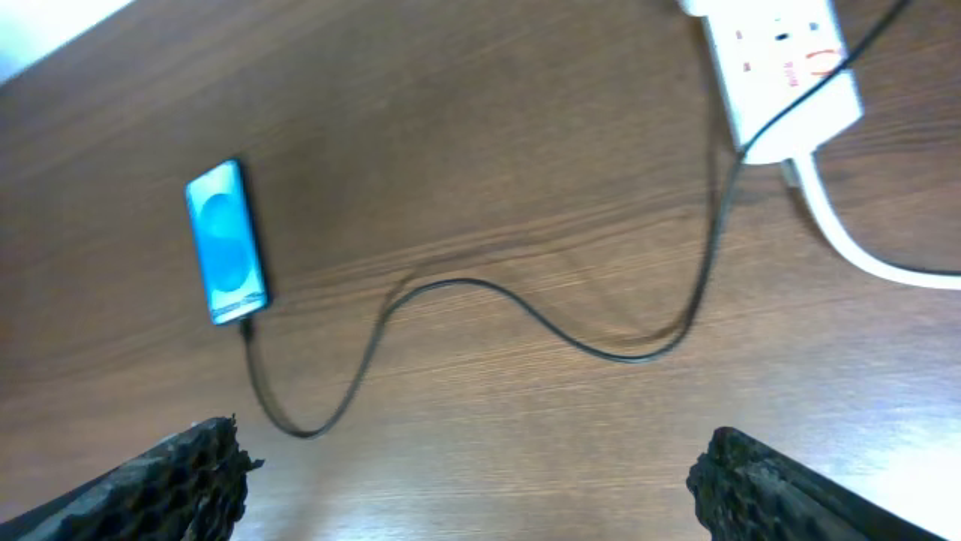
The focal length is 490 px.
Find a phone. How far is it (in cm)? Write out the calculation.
Pixel: (231, 272)
Opposite edges: (210, 172), (241, 317)
Size in pixels = √((241 − 210)² + (317 − 172)²) = 148 px
True size ≈ 15.6 cm
Depth = focal length × true size / size in pixels = 490 × 15.6 / 148 = 51.6 cm
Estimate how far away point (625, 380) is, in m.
0.354
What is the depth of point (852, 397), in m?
0.305
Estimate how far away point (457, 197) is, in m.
0.410
